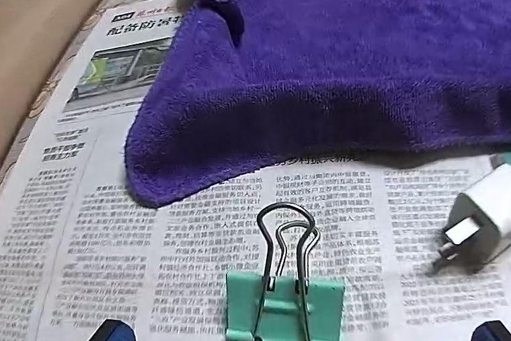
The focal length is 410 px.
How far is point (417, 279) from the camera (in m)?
0.16
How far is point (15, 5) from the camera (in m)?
0.27
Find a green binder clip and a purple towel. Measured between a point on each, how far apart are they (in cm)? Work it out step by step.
Green binder clip: pixel (283, 312), depth ≈ 14.0 cm
Purple towel: pixel (305, 48), depth ≈ 24.4 cm
Offset in the image plane ≈ 13.5 cm
Depth offset = 24.4 - 14.0 = 10.4 cm
Total distance = √(offset in the image plane² + depth offset²) = √(13.5² + 10.4²) = 17.0 cm
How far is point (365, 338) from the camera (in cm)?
14.5
